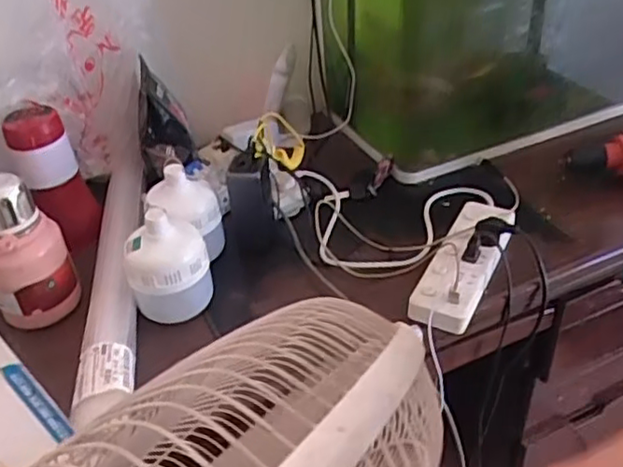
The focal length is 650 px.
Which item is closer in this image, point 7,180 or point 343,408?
point 343,408

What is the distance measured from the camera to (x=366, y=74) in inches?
41.29

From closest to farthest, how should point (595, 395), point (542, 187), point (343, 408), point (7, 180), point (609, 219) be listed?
point (343, 408)
point (7, 180)
point (609, 219)
point (542, 187)
point (595, 395)

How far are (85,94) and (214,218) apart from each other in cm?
29.5

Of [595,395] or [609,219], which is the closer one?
[609,219]

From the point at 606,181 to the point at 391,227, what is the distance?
0.32m

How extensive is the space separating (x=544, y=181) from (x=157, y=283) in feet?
2.02

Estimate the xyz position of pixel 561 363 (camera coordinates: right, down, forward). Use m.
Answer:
(0.395, 0.206, 1.052)

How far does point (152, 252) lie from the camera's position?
749 mm

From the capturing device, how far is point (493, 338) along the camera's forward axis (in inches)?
35.71

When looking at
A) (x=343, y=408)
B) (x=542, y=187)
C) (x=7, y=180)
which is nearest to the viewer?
(x=343, y=408)

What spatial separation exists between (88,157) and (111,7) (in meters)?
0.22

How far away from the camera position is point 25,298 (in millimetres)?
777

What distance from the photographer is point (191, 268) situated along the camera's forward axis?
0.77 m

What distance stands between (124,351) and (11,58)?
0.48 metres

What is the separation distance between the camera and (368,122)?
47.08 inches

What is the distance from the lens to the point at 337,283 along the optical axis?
2.756 ft

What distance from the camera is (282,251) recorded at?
0.93 m

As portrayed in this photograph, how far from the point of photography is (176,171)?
2.733 ft

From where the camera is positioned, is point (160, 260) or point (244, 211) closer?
point (160, 260)

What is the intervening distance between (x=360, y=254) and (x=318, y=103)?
1.702 ft

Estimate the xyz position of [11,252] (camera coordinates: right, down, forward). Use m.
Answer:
(-0.345, 0.022, 0.739)

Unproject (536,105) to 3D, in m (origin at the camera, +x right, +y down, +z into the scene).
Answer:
(0.348, -0.199, 1.028)
